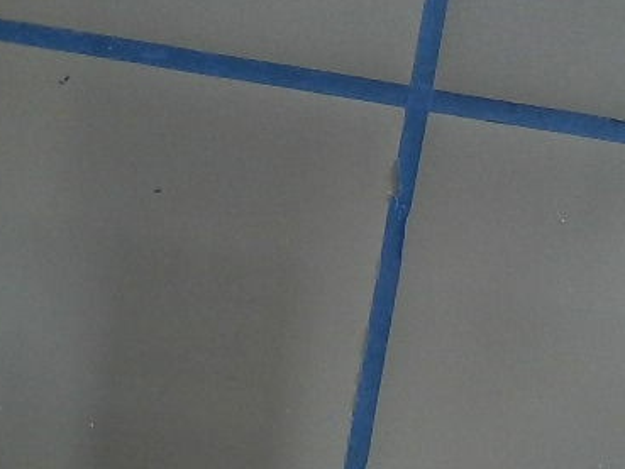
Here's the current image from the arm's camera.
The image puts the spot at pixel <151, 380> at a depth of 362 mm.
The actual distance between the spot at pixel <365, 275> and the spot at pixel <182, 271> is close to 83 mm.
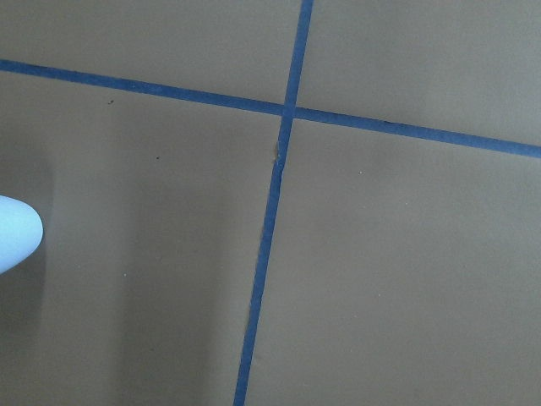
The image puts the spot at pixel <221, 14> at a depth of 345 mm.
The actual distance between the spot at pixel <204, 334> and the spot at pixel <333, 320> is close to 118 mm.
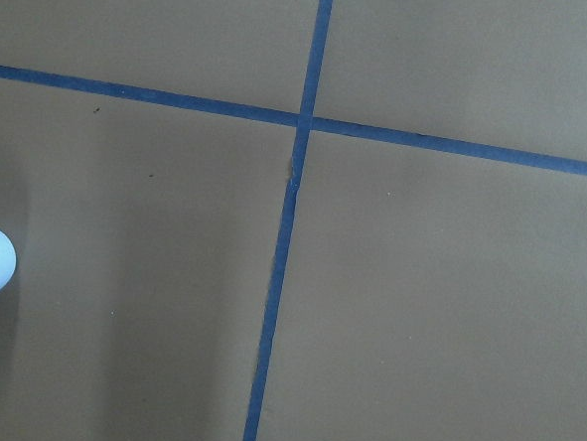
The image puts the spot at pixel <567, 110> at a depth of 349 mm.
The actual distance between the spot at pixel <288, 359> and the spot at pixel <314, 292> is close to 56 mm.
